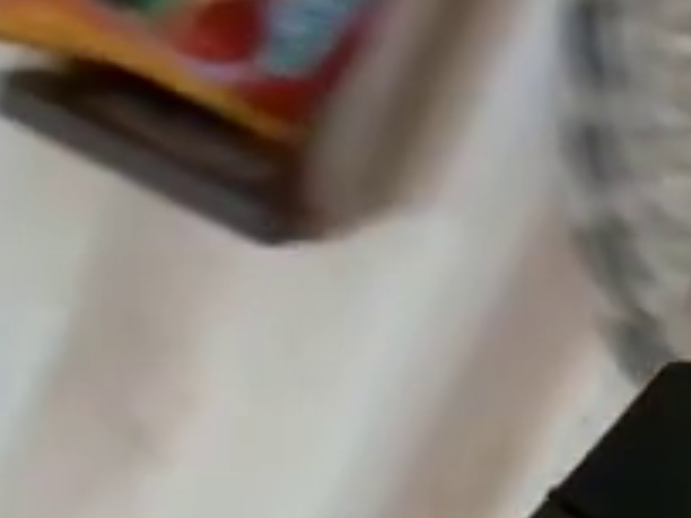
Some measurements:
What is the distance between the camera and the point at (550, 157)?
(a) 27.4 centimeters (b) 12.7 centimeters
(a) 27.4 centimeters
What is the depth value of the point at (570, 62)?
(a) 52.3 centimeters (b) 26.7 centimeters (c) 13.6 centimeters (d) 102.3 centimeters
(b) 26.7 centimeters
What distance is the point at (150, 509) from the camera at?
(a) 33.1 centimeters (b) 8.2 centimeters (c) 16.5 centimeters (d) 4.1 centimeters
(a) 33.1 centimeters
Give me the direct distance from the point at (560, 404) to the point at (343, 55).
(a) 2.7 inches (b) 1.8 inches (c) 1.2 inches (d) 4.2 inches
(d) 4.2 inches
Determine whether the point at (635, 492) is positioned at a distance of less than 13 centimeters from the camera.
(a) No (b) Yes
(b) Yes
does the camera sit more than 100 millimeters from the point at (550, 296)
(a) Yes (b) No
(a) Yes
